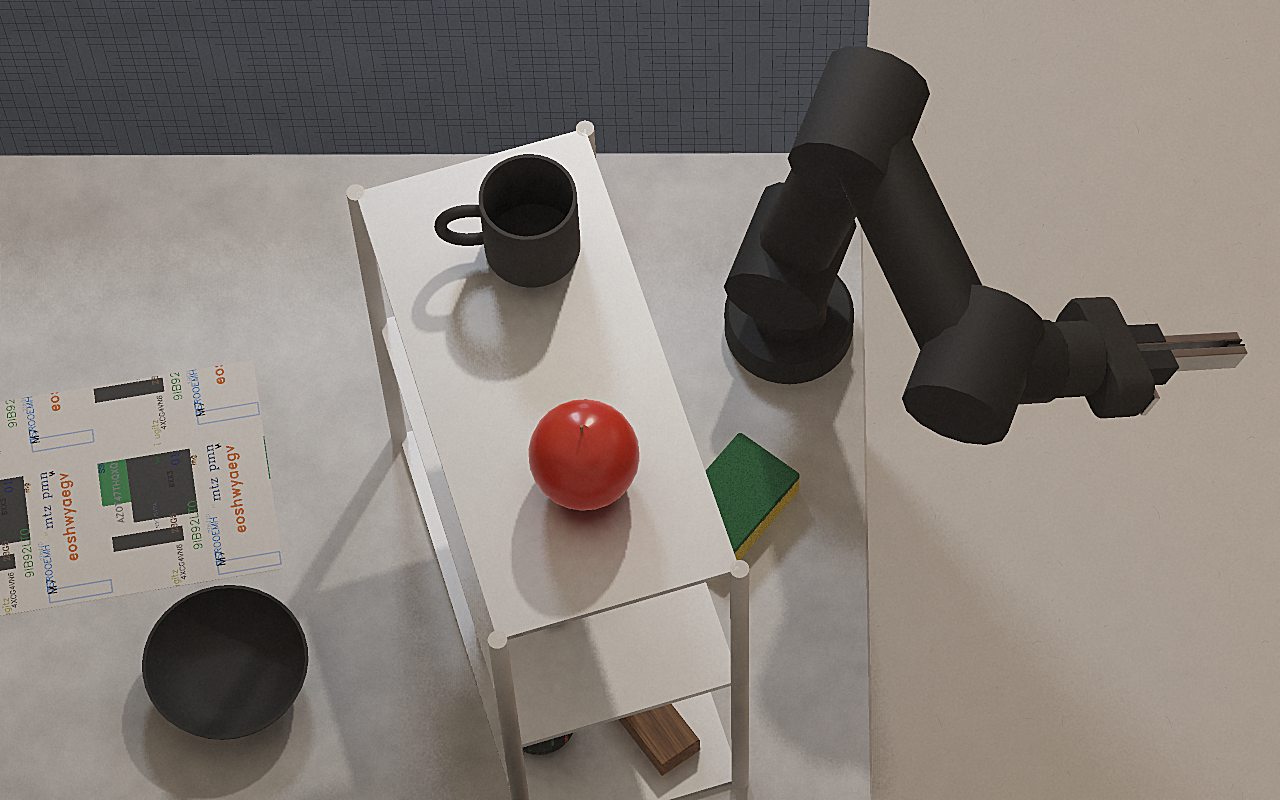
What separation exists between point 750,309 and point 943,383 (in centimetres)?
38.2

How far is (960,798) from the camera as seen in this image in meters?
4.330

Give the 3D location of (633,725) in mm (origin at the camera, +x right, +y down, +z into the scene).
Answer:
(-6, 278, 3347)

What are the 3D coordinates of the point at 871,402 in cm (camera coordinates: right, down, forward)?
(26.9, 0.3, 455.2)

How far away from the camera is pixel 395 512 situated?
347.7 cm

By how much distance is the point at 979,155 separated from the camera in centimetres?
469.7

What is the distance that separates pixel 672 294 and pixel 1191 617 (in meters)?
1.093

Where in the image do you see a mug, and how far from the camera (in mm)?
(523,221), 3093 mm

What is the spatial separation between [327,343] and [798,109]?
596 millimetres

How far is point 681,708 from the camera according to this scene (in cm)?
337.9

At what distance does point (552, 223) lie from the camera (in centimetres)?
309.1

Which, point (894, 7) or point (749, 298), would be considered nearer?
point (749, 298)

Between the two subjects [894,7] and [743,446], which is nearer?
[743,446]

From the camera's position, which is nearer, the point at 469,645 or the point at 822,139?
the point at 822,139

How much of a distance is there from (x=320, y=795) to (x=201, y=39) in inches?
32.12

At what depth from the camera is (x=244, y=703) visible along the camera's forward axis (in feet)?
11.133

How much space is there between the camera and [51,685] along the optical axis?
11.187ft

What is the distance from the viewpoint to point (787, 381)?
3.515 m
